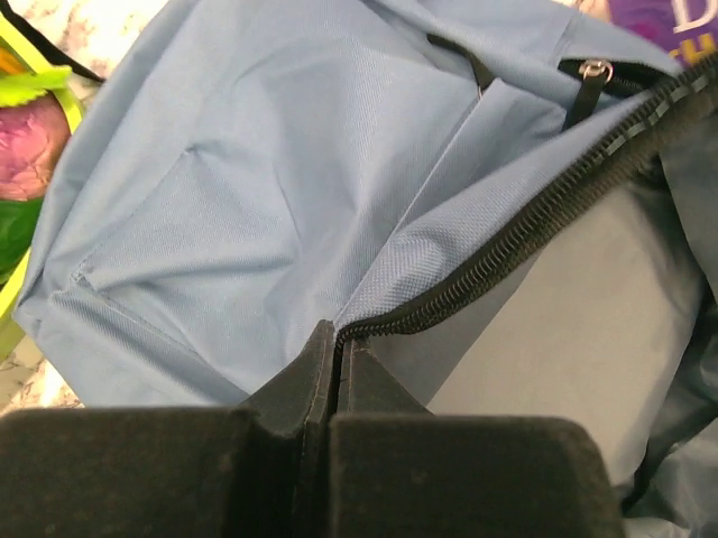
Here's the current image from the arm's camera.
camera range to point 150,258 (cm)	24.2
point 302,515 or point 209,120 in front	point 302,515
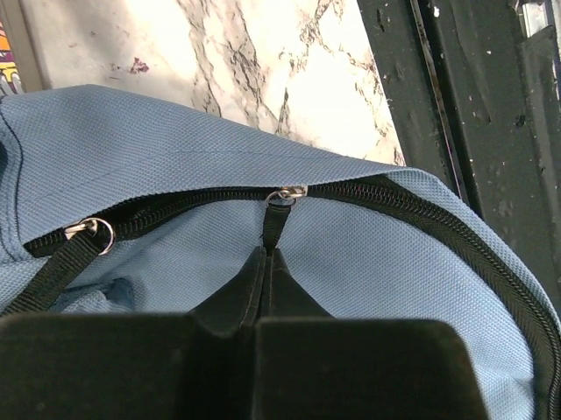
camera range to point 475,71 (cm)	18.3
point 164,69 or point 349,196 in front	point 349,196
